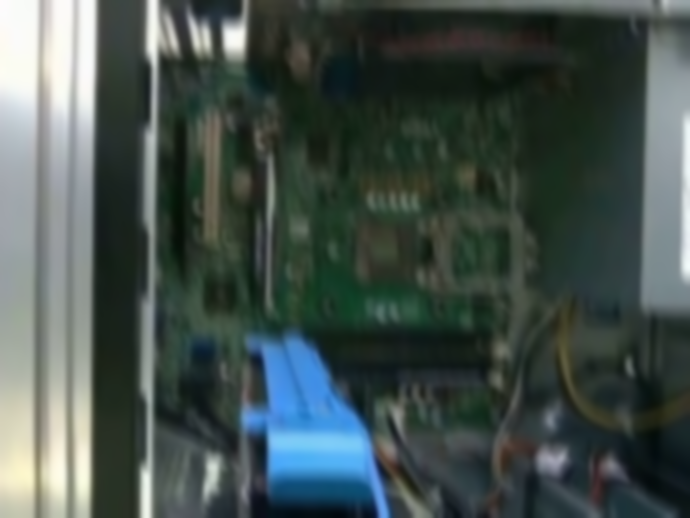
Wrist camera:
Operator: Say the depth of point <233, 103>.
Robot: 45.3 centimetres.
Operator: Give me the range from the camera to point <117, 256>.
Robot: Around 29.4 centimetres.
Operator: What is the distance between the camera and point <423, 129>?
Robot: Somewhere near 47.6 centimetres.
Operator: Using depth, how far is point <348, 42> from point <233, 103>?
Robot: About 9.7 centimetres, straight-line.
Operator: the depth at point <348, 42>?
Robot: 39.6 centimetres or so.
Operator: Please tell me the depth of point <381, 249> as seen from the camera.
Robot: Roughly 47.2 centimetres from the viewpoint.
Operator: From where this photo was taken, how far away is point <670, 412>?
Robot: Its depth is about 44.3 centimetres.
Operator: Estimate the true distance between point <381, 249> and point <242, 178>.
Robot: The distance is about 10.5 centimetres.
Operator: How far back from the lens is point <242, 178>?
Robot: Approximately 45.1 centimetres.
